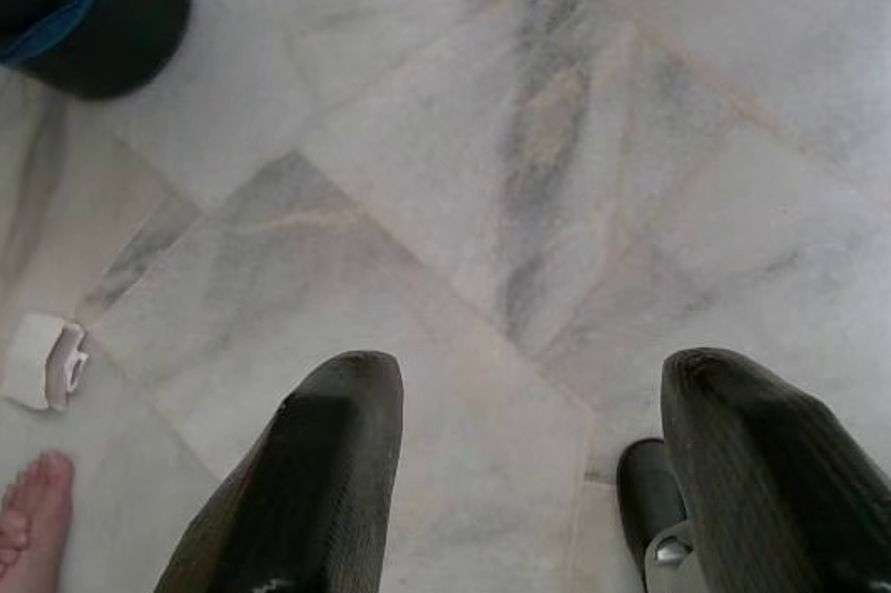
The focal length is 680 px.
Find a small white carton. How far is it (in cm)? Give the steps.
Position in the image: (47, 361)
Opposite edges: (28, 408), (61, 317)
Span in pixels = sqrt((61 - 28)^2 + (408 - 317)^2) = 97 px
Actual span ≈ 11.5 cm
Distance from the camera = focal length * actual span / span in pixels = 680 * 11.5 / 97 = 80.6 cm
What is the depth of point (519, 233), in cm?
69.1
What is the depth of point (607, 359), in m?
0.66
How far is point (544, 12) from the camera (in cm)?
71.1
